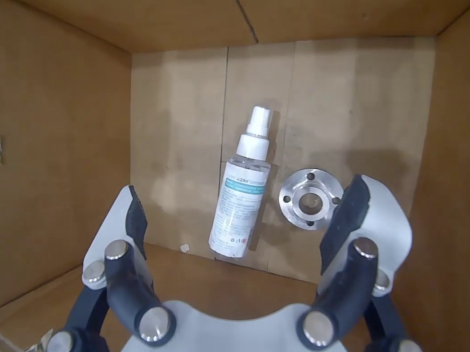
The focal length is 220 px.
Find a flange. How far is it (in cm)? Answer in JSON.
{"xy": [310, 195], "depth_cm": 17.6}
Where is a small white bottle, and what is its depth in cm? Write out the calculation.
Location: (246, 171)
Opposite edges: (223, 256), (263, 108)
Size in pixels = √((263 − 223)² + (256 − 108)²) = 153 px
Real size ≈ 13.2 cm
Depth = focal length × real size / size in pixels = 220 × 13.2 / 153 = 19.0 cm
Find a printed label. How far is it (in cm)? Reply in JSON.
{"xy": [242, 189], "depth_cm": 17.9}
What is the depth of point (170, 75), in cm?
22.3
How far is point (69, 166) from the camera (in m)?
0.188
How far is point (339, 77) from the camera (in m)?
0.171
